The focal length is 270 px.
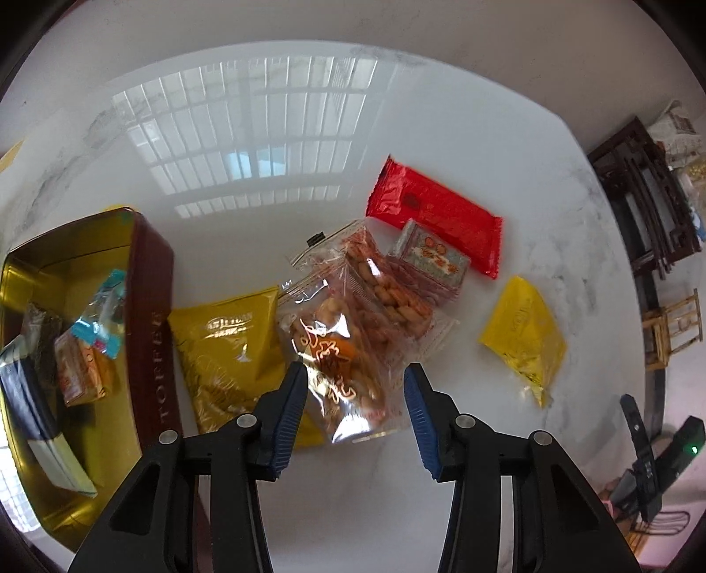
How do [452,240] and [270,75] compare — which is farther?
[270,75]

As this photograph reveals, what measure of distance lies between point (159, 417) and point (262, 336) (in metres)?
0.07

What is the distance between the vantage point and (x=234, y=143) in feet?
0.59

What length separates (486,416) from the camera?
6.69 inches

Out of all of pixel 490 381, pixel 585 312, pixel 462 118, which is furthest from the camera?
pixel 462 118

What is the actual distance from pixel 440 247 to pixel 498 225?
0.08 m

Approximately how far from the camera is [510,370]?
0.600ft

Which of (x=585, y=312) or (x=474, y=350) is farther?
(x=585, y=312)

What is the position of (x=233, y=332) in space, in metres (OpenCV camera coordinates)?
(-0.065, 0.018, 0.135)

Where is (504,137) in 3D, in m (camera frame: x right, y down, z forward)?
(0.188, -0.202, 0.258)

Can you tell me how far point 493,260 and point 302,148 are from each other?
0.569 ft

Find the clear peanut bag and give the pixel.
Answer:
(348, 347)

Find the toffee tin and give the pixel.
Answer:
(149, 318)

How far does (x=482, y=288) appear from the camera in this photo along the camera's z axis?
0.632 feet

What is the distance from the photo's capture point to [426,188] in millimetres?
187

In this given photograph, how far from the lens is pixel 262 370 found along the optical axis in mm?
131

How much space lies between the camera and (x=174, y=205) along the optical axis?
16.0 centimetres

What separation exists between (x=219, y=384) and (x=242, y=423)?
60 mm

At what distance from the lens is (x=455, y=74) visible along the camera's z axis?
0.922ft
